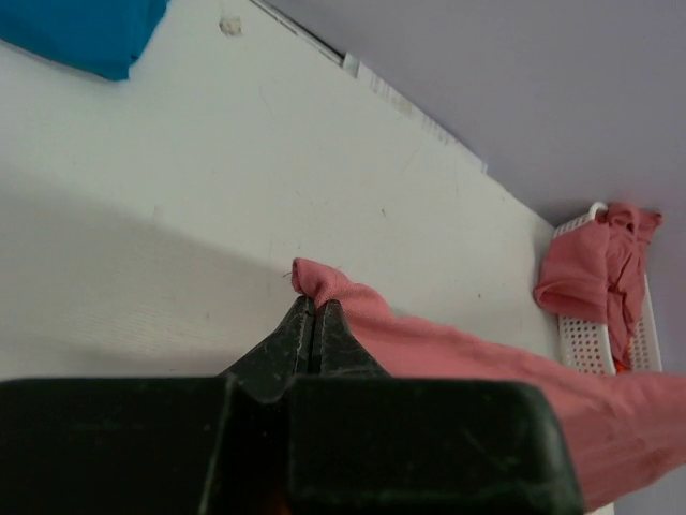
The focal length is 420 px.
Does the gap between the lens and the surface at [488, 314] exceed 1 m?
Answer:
no
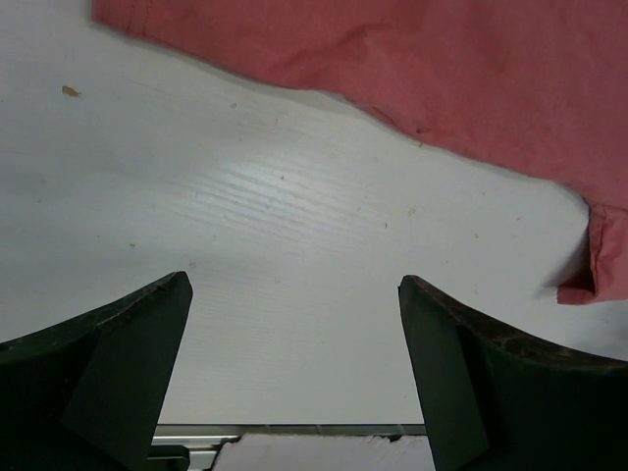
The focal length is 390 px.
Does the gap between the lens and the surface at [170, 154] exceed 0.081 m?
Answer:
yes
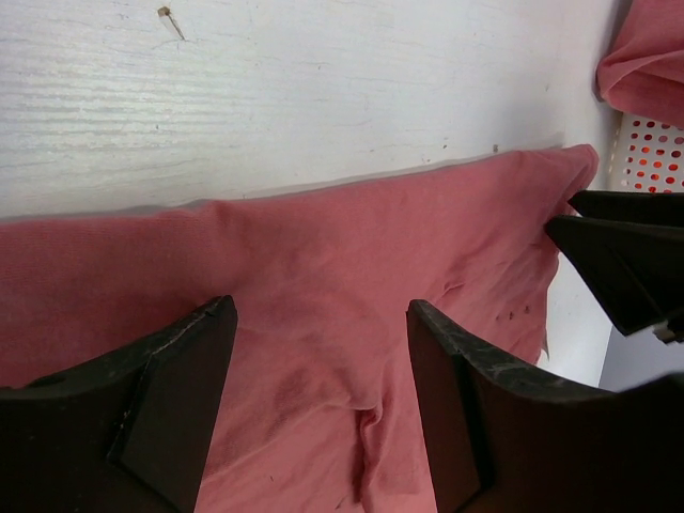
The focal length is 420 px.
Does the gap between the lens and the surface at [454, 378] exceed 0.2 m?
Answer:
no
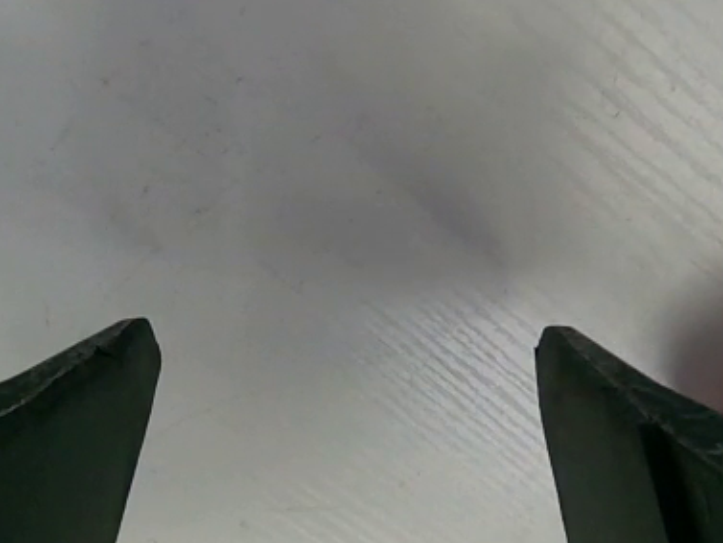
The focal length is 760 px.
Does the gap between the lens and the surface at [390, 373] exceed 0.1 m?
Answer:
yes
